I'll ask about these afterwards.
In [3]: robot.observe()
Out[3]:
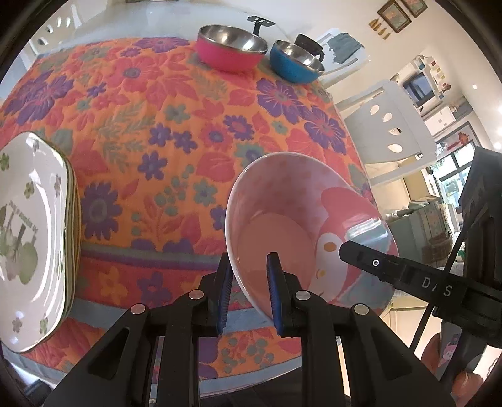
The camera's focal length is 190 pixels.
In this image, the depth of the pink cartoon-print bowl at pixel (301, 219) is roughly 18.9 centimetres.
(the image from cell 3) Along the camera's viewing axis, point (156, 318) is 6.6 centimetres out.
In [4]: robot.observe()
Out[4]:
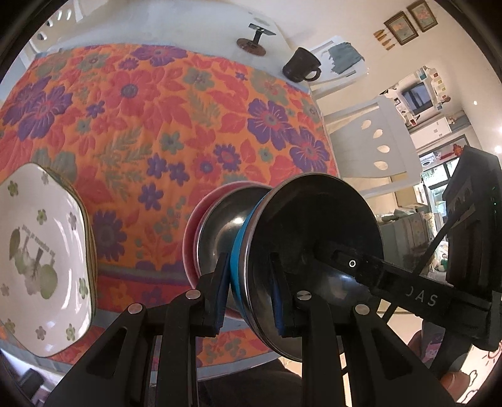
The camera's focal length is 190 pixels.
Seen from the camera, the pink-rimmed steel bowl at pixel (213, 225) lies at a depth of 14.5 centimetres.
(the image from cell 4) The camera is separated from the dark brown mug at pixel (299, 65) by 38.7 centimetres.
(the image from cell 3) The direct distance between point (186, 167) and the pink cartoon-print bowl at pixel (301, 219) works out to 12.7 centimetres.
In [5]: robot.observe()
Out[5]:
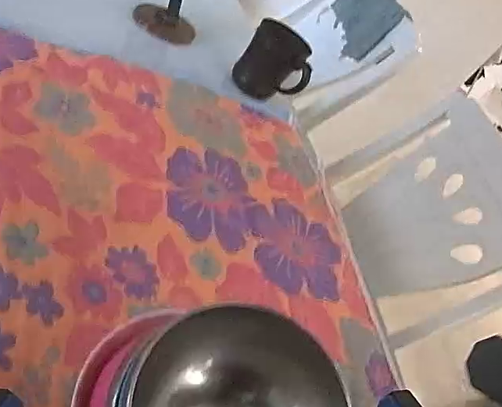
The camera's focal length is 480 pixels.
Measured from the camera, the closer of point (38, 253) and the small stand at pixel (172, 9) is point (38, 253).
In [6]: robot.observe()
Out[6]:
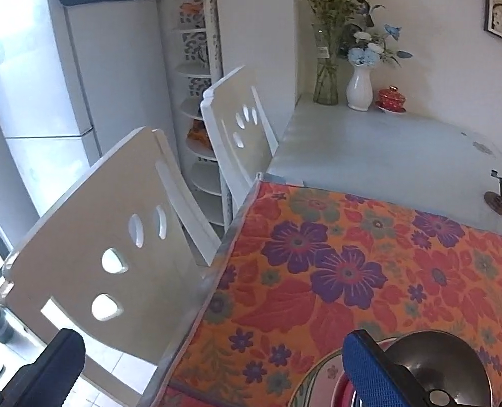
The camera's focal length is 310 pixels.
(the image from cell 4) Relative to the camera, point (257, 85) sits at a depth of 34.4 centimetres.
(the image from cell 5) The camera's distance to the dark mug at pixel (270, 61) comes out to 59.3 centimetres.
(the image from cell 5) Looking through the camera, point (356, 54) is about 93.8 centimetres away.
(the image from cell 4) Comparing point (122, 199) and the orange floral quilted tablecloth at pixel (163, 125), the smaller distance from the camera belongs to point (122, 199).
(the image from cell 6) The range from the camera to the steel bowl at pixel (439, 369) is 18.4 centimetres.
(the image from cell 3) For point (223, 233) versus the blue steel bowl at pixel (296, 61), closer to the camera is point (223, 233).
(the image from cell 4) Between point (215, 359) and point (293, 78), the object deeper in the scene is point (293, 78).
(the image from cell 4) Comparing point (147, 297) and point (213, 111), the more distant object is point (213, 111).
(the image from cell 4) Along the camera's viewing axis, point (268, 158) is 29.7 centimetres out.
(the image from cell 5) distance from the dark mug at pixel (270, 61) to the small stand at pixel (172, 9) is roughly 15.7 centimetres
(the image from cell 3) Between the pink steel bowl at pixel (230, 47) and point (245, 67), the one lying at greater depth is point (245, 67).
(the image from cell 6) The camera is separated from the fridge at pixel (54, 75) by 71.7 centimetres.
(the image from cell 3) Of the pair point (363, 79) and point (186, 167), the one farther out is point (363, 79).
